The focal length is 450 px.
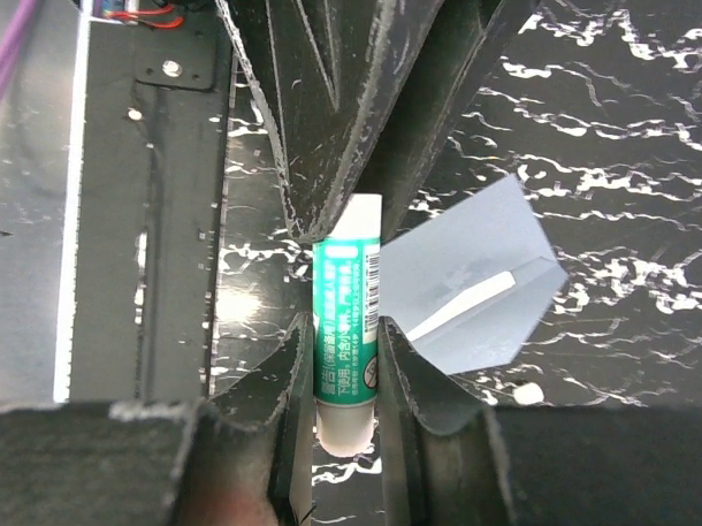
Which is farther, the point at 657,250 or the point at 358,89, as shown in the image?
the point at 657,250

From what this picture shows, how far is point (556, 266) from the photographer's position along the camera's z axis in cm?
48.6

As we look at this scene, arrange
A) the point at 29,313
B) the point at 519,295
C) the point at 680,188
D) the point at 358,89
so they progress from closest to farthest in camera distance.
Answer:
the point at 358,89 → the point at 29,313 → the point at 519,295 → the point at 680,188

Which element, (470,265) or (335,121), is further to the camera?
(470,265)

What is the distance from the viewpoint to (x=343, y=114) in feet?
0.34

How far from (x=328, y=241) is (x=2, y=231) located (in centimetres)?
40.8

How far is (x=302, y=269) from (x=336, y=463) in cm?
19.8

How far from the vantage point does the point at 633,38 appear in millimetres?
498

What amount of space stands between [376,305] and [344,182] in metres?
0.04

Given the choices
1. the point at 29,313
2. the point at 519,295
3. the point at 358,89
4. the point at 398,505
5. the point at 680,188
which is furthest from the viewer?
the point at 680,188

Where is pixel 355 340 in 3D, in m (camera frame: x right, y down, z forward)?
(0.001, 0.021, 0.125)

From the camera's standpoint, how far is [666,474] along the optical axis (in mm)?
31

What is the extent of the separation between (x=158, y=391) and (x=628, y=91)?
0.59 metres

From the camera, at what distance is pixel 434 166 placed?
46.2cm

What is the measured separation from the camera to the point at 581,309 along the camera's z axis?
0.49 metres

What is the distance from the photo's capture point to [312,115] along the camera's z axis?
111 millimetres

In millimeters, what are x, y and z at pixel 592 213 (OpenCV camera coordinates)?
(266, -55, 493)

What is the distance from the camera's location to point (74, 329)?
0.41 meters

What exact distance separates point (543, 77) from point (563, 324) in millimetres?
267

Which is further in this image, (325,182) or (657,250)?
(657,250)

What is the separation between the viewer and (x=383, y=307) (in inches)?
17.81

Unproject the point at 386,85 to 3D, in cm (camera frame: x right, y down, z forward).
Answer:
(0.8, -3.9, 9.8)

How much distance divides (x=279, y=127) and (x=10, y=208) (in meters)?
0.40
